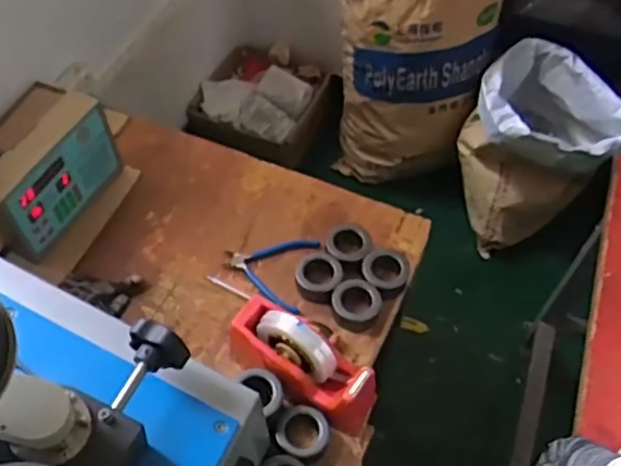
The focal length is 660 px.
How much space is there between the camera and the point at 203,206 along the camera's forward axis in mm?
1058

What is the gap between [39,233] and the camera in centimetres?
95.7

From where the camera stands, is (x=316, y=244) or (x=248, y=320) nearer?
(x=248, y=320)

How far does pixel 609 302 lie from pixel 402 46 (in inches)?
32.64

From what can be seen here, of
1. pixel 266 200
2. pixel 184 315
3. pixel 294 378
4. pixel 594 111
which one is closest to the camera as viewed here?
pixel 294 378

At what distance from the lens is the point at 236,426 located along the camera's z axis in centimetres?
66.6

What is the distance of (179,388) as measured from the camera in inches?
26.23

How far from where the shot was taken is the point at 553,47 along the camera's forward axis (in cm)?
160.7

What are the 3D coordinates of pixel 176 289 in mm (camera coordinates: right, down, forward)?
(-200, 84, 966)

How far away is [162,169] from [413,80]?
76.0cm

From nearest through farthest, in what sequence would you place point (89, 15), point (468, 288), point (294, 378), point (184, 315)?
1. point (294, 378)
2. point (184, 315)
3. point (89, 15)
4. point (468, 288)

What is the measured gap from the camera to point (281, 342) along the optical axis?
829mm

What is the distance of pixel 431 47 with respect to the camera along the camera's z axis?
1.557m

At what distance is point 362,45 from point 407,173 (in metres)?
0.429

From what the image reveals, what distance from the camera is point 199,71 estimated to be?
5.876 feet

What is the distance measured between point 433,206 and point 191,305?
1.067 m

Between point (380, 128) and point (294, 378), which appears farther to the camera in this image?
point (380, 128)

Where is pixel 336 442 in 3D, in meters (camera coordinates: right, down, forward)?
(0.032, 0.269, 0.838)

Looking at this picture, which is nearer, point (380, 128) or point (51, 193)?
point (51, 193)

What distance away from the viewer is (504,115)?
1.552 m

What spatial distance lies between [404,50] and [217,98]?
56.0 cm

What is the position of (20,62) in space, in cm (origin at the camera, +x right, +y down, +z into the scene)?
(-52.6, -30.7, 118.3)

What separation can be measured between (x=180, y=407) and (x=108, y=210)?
482mm
